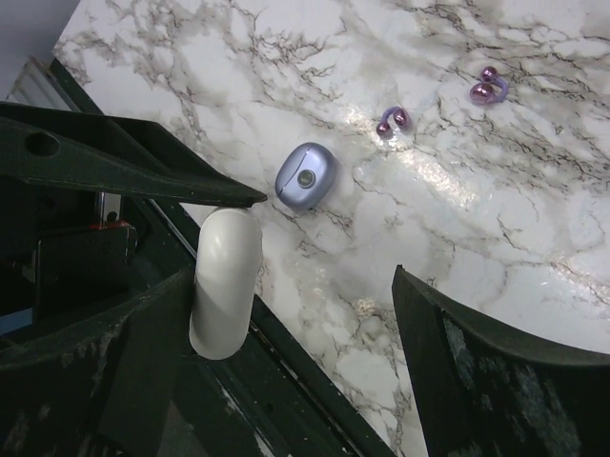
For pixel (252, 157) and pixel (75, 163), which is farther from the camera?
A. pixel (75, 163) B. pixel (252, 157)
B.
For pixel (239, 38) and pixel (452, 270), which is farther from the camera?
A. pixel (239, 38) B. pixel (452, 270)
A.
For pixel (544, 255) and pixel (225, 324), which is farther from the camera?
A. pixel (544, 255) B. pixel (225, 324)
A.
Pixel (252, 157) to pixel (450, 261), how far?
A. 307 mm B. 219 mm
B.
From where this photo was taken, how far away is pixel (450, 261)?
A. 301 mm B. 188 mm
A.
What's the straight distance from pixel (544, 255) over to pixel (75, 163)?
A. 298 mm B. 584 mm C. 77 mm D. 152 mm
A.
